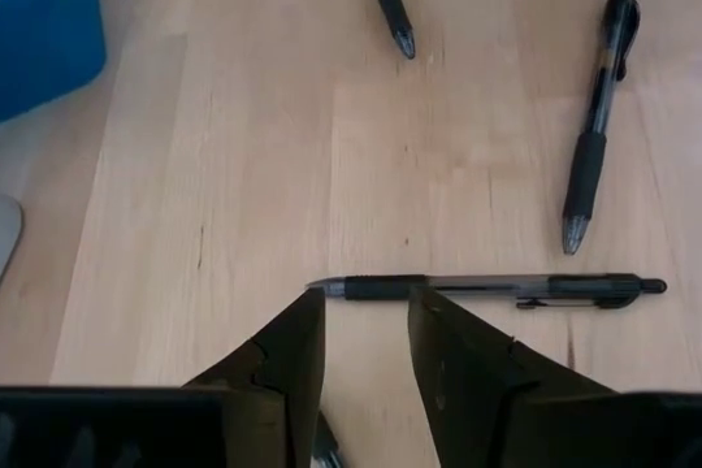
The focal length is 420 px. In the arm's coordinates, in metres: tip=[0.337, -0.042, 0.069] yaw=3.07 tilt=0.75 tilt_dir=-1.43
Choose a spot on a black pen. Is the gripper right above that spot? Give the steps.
Black pen: pixel (619, 38)
Going straight down, the gripper lands at: (382, 348)
Error right in the picture ≈ 0.118 m
Error up in the picture ≈ 0.136 m
Picture right, in the arm's axes = (cos(yaw), sin(yaw)) = (cos(3.07), sin(3.07)) = (-0.997, 0.072)
Picture up, in the arm's axes = (-sin(yaw), cos(yaw)) = (-0.072, -0.997)
Move = error right × picture right + error up × picture up = 0.118 × (-0.997, 0.072) + 0.136 × (-0.072, -0.997) = (-0.127, -0.127) m
New position = tip + move = (0.337, -0.042) + (-0.127, -0.127) = (0.210, -0.169) m
Distance to move = √((-0.127)² + (-0.127)²) = 0.180 m
Lined up (within 0.02 m)? 0.180 ≥ 0.02, so no
